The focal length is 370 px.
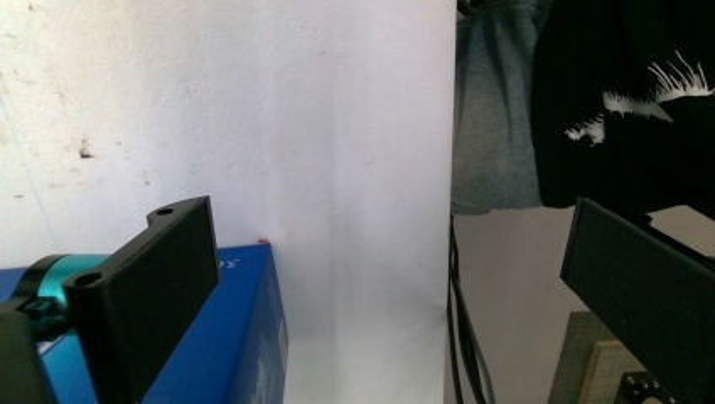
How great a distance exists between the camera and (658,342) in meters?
0.073

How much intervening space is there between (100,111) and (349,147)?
0.551 feet

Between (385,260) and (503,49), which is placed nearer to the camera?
(385,260)

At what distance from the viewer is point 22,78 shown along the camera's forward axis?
230mm

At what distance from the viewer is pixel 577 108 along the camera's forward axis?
0.344 meters

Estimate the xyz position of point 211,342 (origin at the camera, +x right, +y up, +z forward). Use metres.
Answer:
(-0.073, -0.070, 0.182)

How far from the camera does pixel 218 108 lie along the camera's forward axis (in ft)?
0.812

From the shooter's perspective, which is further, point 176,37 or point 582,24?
point 582,24

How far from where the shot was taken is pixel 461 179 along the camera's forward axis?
39.2cm

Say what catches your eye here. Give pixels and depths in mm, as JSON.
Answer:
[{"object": "blue box", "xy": [245, 335], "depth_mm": 188}]

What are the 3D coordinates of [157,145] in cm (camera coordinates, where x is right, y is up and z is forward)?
(-13.8, 3.9, 25.2)

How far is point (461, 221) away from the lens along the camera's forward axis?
1.022 metres

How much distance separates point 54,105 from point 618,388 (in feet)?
5.730

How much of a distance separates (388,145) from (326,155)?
46 mm

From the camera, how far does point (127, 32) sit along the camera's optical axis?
0.227 meters

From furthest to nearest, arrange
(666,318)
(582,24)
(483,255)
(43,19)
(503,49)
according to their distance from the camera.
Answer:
(483,255)
(503,49)
(582,24)
(43,19)
(666,318)

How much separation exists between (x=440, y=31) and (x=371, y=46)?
0.156 feet

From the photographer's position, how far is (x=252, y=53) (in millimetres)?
238
